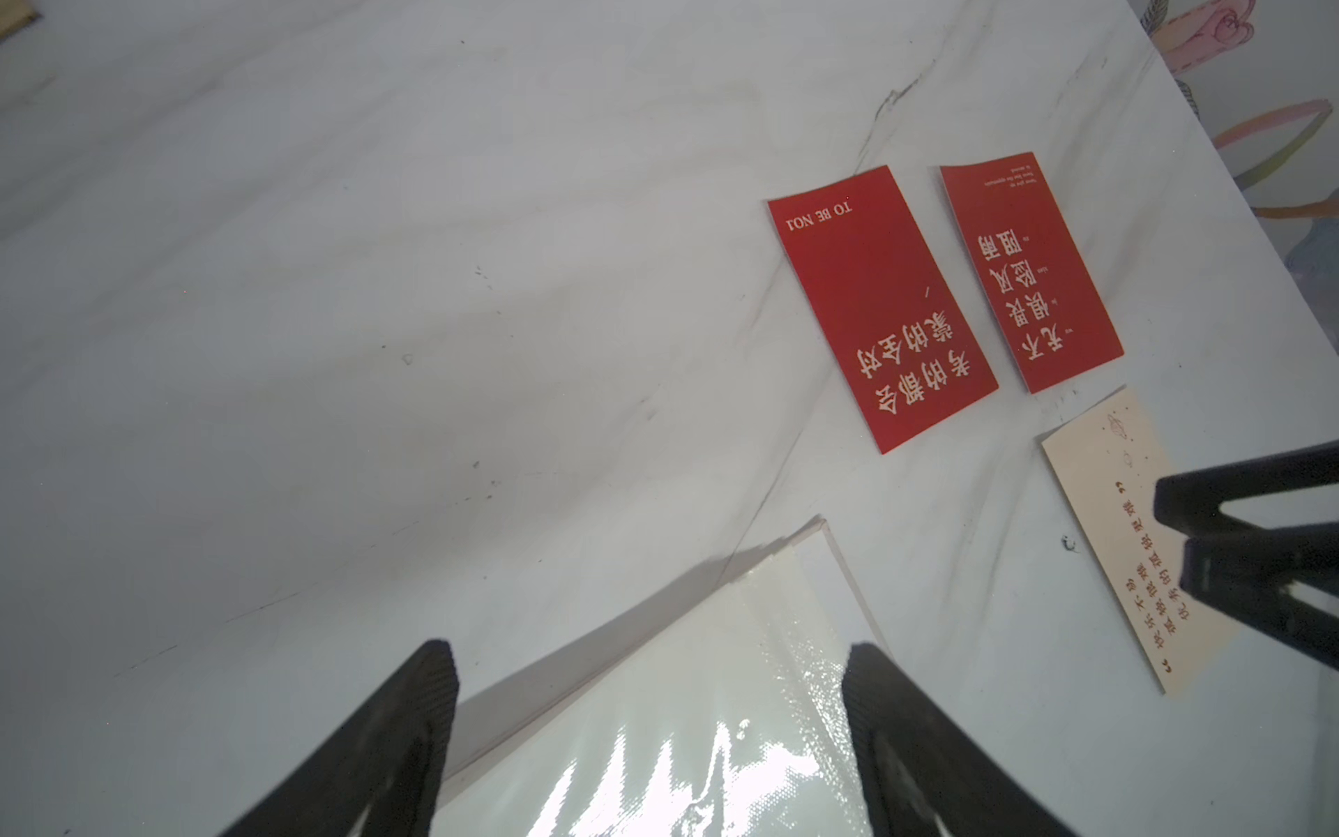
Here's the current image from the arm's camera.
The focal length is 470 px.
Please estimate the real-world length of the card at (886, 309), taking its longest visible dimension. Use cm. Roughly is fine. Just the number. 14
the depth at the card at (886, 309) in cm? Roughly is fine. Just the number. 27
